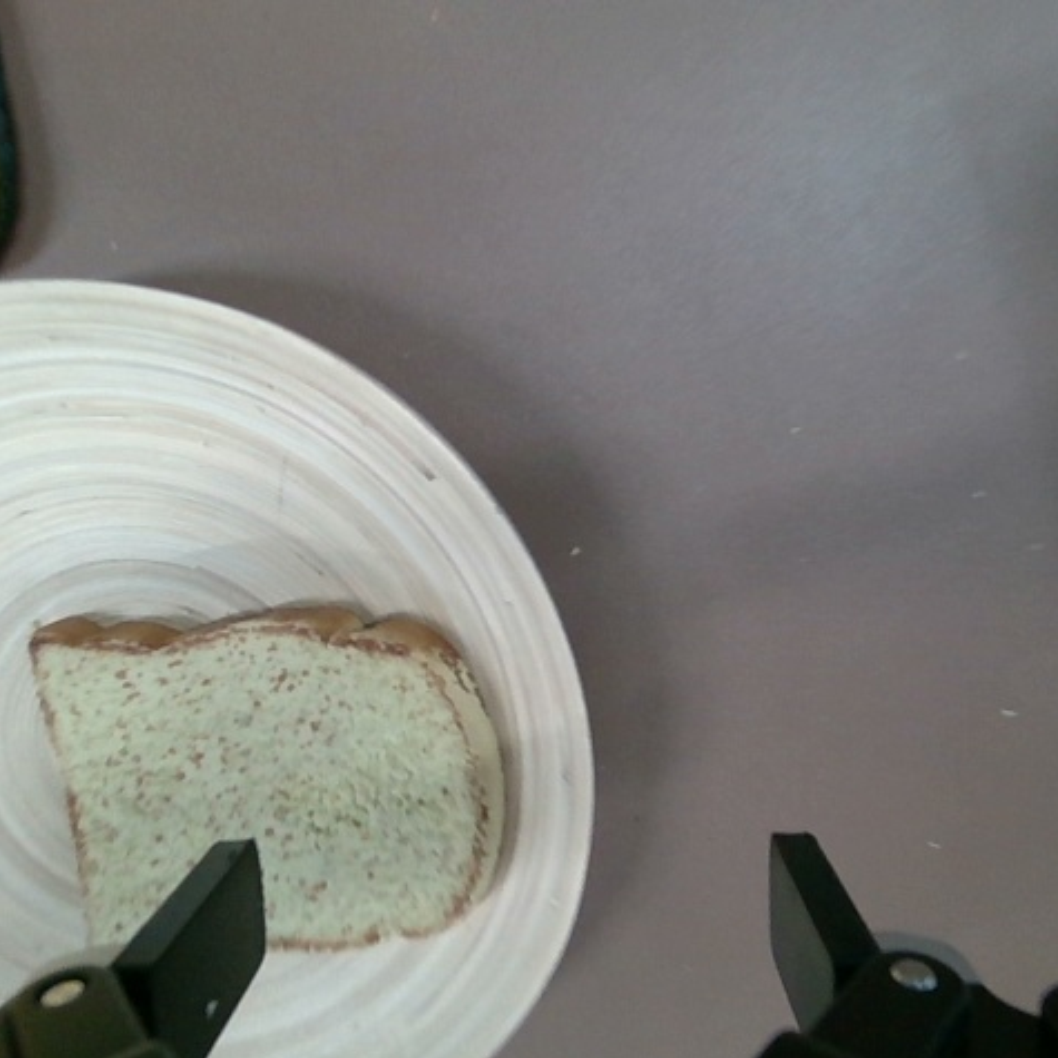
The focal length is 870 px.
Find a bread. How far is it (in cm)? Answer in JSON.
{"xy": [324, 736], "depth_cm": 26.6}
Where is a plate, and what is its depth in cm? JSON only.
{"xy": [81, 446], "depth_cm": 26.2}
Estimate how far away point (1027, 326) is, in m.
0.282
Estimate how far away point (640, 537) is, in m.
0.294
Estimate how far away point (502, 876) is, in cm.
27.5
